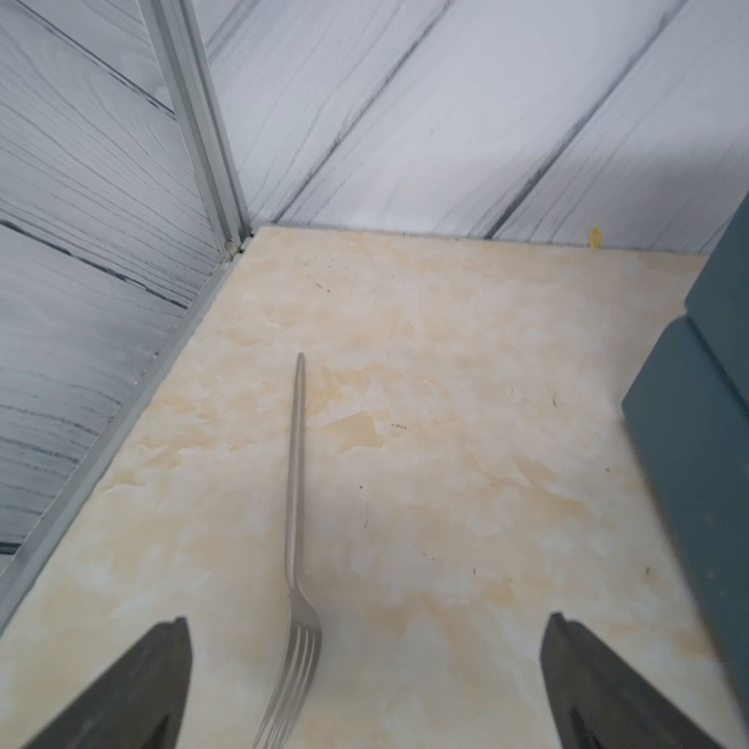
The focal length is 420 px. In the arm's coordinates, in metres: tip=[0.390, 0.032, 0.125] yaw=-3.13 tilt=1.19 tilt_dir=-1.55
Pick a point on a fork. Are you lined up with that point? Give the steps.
Fork: pixel (304, 643)
Going straight down, the gripper lands at: (366, 711)
Error right in the picture ≈ -0.029 m
Error up in the picture ≈ 0.024 m
Picture right, in the arm's axes = (cos(yaw), sin(yaw)) = (cos(-3.13), sin(-3.13)) = (-1.000, -0.012)
Picture up, in the arm's axes = (-sin(yaw), cos(yaw)) = (0.012, -1.000)
Move = error right × picture right + error up × picture up = -0.029 × (-1.000, -0.012) + 0.024 × (0.012, -1.000) = (0.029, -0.024) m
New position = tip + move = (0.390, 0.032) + (0.029, -0.024) = (0.419, 0.008) m
Distance to move = √(0.029² + (-0.024)²) = 0.038 m
Lined up (within 0.02 m)? 0.038 ≥ 0.02, so no
